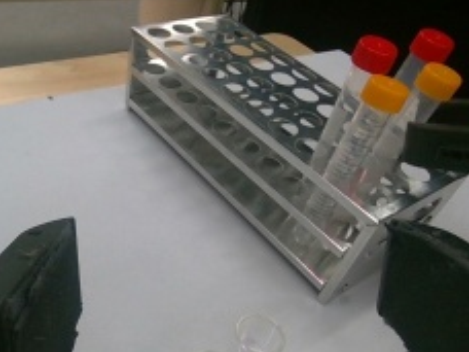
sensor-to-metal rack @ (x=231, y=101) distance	29 cm.
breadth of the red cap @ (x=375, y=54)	2 cm.
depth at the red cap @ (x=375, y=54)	23 cm.
